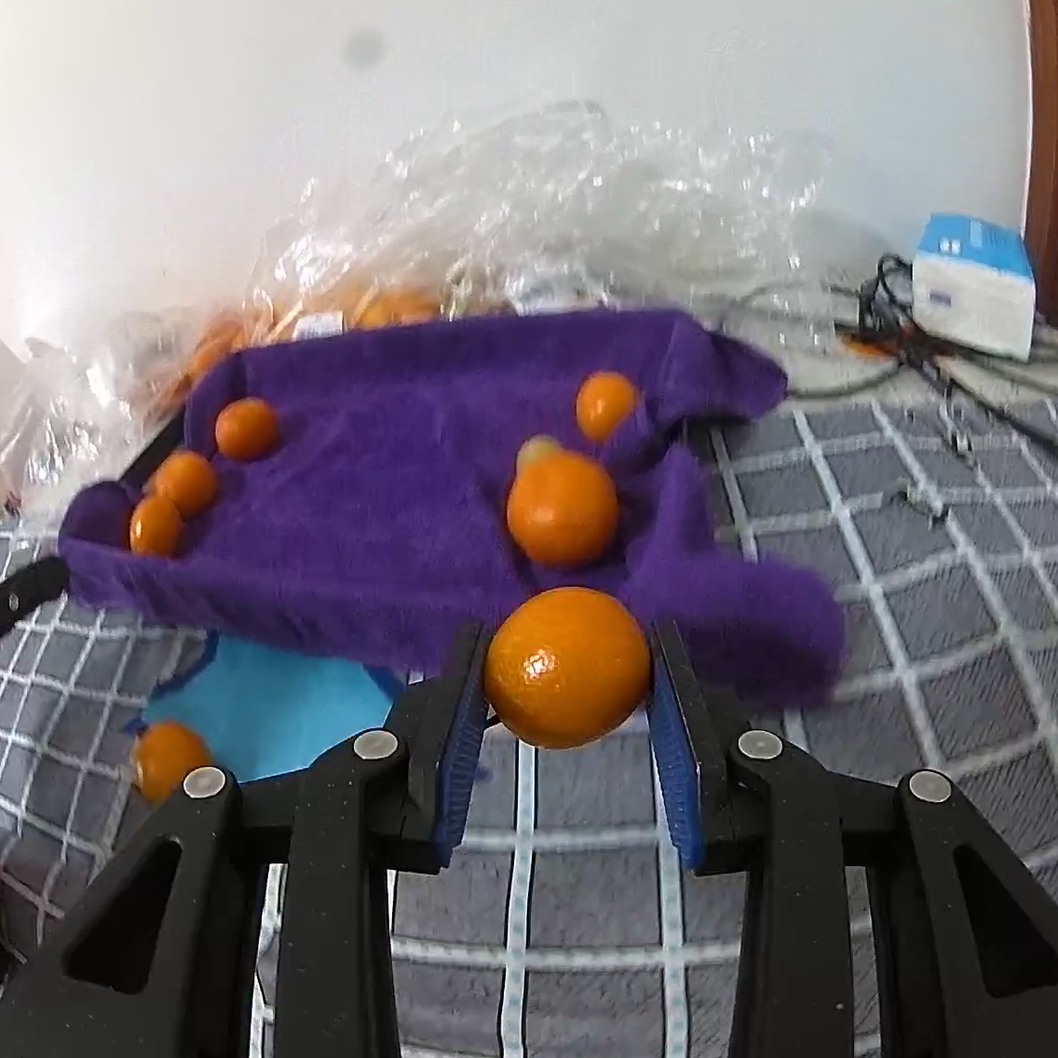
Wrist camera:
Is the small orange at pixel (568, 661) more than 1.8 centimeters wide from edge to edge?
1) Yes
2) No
1
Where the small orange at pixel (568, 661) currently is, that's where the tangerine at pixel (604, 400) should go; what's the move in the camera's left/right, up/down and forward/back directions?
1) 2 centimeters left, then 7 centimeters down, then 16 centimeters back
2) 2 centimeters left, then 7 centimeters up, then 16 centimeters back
1
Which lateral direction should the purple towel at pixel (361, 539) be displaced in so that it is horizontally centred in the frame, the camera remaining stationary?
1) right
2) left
1
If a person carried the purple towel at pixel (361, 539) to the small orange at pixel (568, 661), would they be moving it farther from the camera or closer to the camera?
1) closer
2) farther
1
